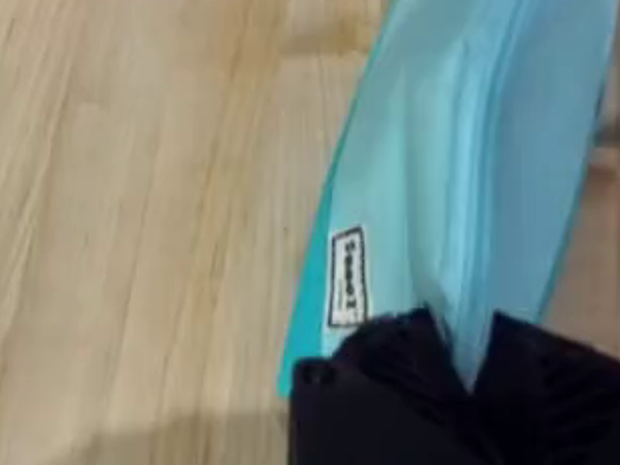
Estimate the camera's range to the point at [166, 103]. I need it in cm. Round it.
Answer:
31 cm.
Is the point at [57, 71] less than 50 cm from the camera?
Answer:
Yes.
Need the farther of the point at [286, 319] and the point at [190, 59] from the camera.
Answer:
The point at [190, 59].
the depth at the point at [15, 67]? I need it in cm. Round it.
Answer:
32 cm.
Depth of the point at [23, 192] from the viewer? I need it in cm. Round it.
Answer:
30 cm.
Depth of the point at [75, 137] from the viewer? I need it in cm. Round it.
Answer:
31 cm.
